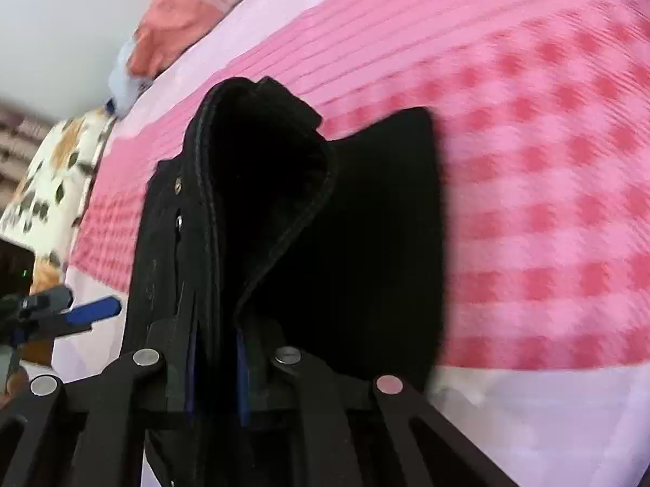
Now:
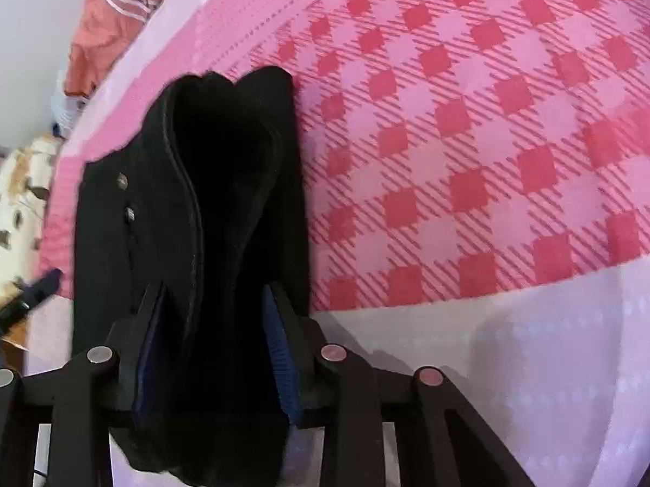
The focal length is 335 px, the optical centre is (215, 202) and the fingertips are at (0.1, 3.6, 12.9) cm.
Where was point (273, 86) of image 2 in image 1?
[415, 128]
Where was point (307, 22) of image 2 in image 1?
[452, 67]
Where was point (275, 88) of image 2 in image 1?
[416, 130]
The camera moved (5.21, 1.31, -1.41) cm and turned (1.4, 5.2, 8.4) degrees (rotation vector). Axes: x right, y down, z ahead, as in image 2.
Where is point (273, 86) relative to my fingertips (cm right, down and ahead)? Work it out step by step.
Match in image 1: (415, 128)
Lens distortion: too large to triangulate
Depth ≈ 16.2 cm
Right of the camera ≈ 3.0 cm
Down from the camera ≈ -5.9 cm
From the fingertips = (right, down, depth) - fingertips = (3.0, -5.9, 16.2) - (0.1, 3.6, 12.9) = (2.9, -9.5, 3.3) cm
Between the fingers? no
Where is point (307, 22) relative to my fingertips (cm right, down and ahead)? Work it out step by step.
Match in image 1: (452, 67)
Lens distortion: too large to triangulate
Depth ≈ 16.3 cm
Right of the camera ≈ 5.2 cm
Down from the camera ≈ -10.1 cm
From the fingertips = (right, down, depth) - fingertips = (5.2, -10.1, 16.3) - (0.1, 3.6, 12.9) = (5.1, -13.7, 3.4) cm
Between the fingers? no
